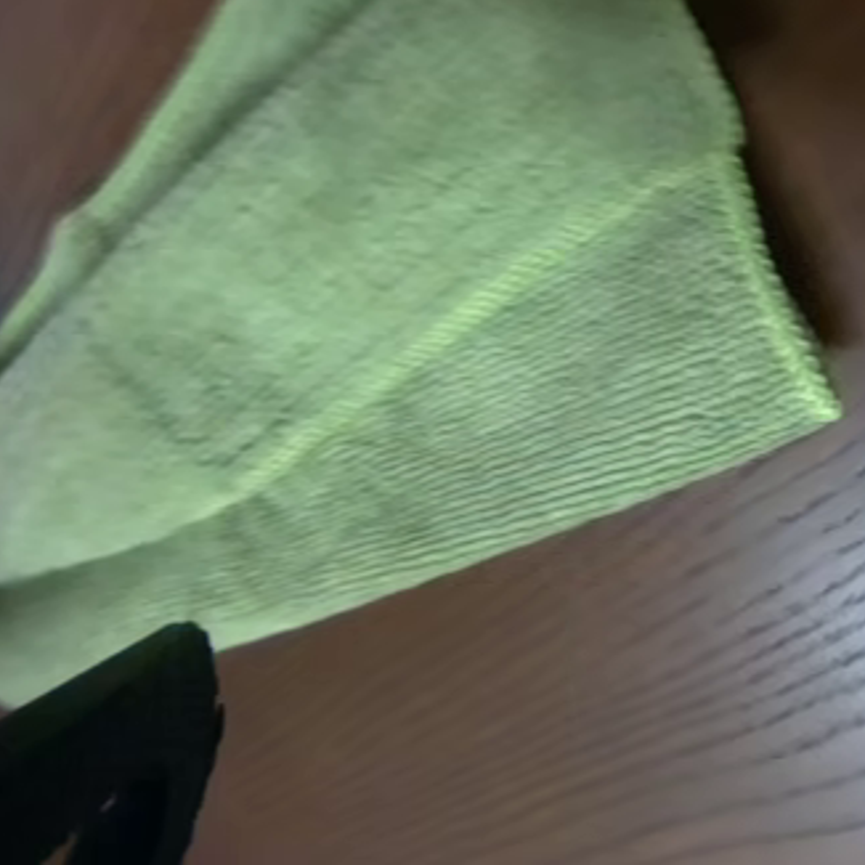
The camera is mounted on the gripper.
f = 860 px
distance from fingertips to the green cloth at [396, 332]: 10.3 centimetres
